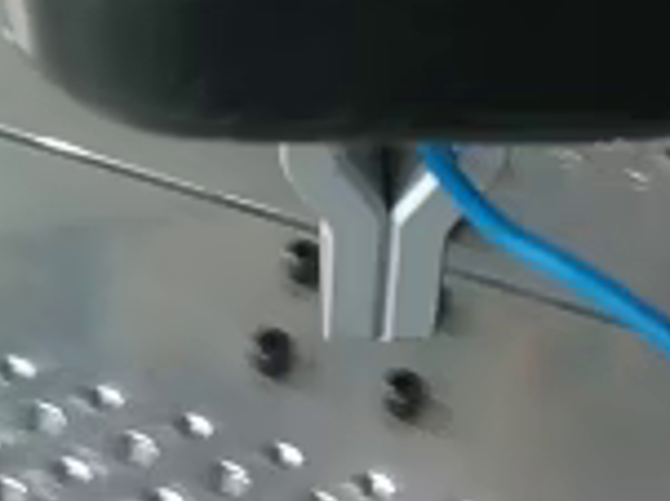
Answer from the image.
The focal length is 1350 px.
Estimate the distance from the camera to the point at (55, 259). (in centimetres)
31.0

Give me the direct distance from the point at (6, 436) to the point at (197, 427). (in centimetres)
4.0

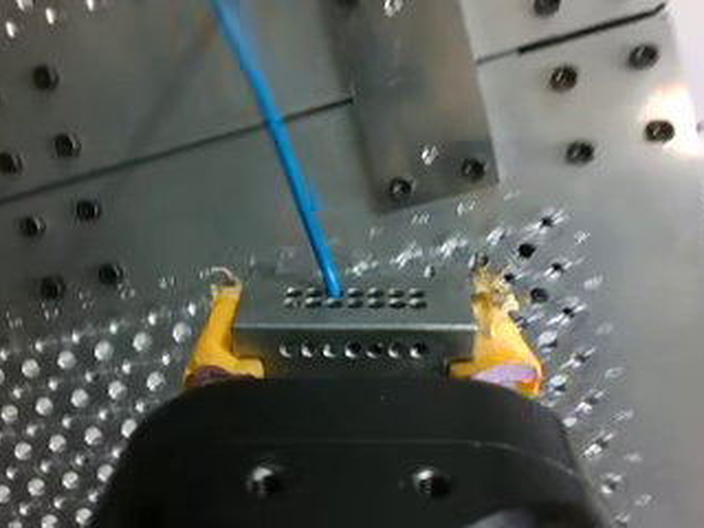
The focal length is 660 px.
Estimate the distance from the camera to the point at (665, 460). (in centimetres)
28.6

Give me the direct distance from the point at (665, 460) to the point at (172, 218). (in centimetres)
24.2

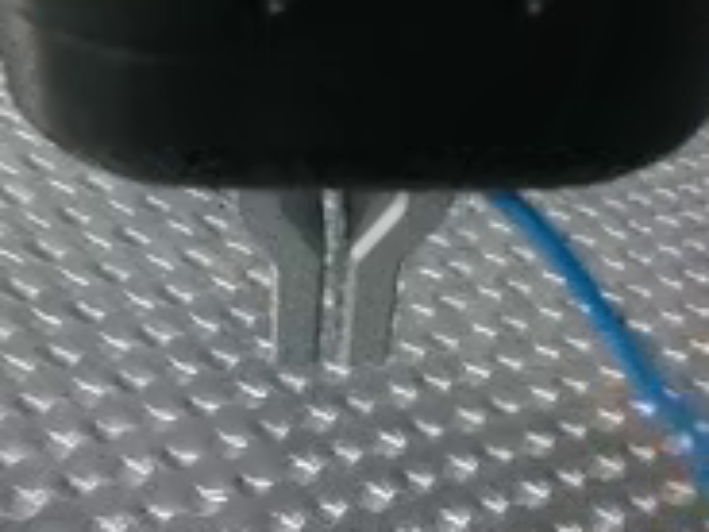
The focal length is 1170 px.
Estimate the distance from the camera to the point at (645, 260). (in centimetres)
42.4

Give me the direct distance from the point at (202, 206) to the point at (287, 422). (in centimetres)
9.4

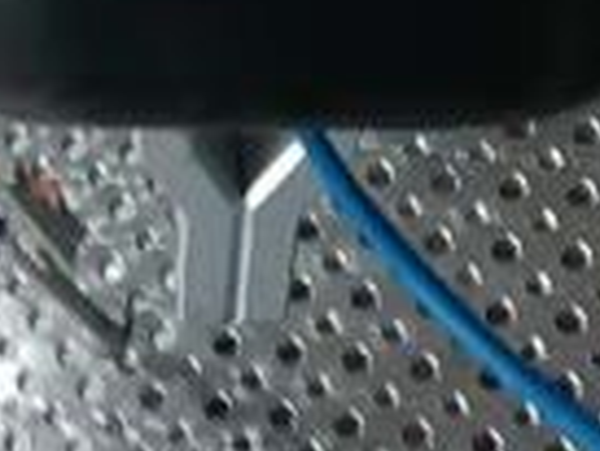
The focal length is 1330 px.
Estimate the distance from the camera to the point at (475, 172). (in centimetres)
42.1

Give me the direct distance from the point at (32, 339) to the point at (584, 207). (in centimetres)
17.4

